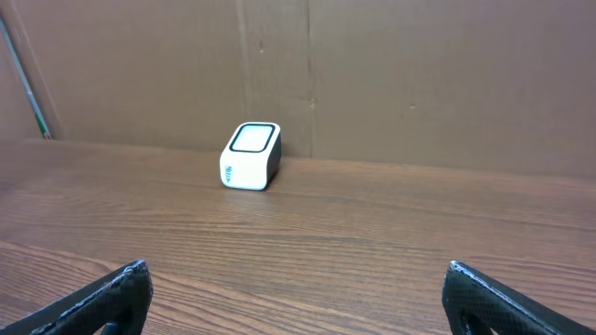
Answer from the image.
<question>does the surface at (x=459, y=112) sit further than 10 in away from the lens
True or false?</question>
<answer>True</answer>
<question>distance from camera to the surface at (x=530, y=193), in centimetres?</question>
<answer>48.5 cm</answer>
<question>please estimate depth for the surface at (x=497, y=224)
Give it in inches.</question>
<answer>16.4 in</answer>
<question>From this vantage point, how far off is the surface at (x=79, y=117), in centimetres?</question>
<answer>86.2 cm</answer>
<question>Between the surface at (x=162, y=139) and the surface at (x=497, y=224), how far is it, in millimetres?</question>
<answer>747 mm</answer>
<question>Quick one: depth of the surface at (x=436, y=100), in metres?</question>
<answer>0.549 m</answer>
